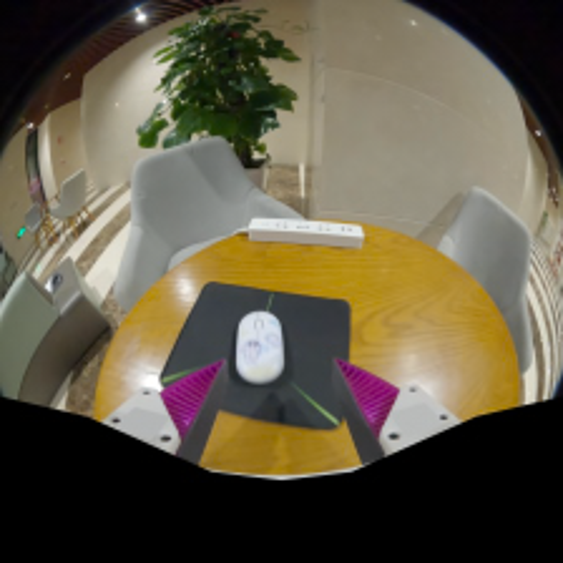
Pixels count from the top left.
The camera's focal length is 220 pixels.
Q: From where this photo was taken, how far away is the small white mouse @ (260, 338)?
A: Roughly 0.271 m.
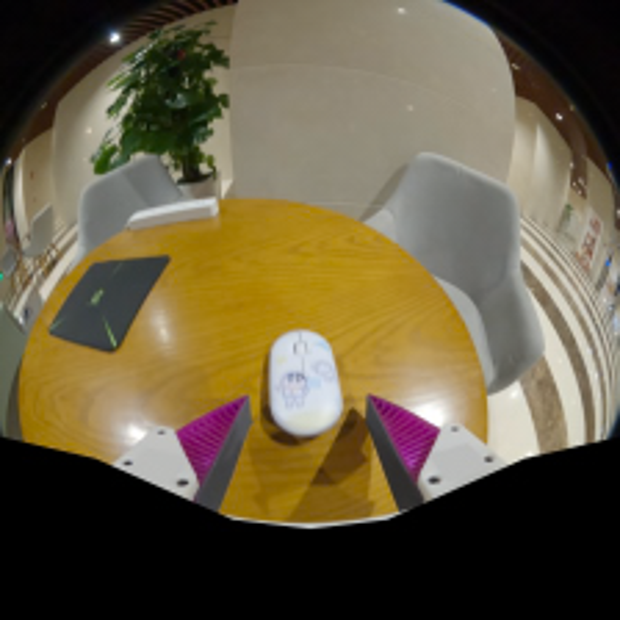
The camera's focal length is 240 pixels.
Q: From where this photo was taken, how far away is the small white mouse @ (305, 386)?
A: Roughly 0.190 m.
